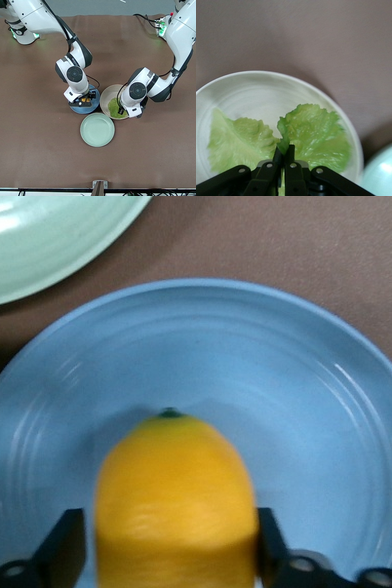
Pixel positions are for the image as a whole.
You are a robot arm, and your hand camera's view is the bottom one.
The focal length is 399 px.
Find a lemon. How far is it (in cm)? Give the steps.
Location: (175, 516)
Edges: (94, 519), (258, 519)
Size in pixels = 258 − 94 = 164 px
Real size ≈ 5.5 cm
Depth = focal length × real size / size in pixels = 399 × 5.5 / 164 = 13.4 cm
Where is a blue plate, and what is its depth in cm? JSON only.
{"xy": [325, 408], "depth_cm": 16.3}
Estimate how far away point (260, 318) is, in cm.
16.1
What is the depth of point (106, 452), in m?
0.176
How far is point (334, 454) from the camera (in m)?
0.168
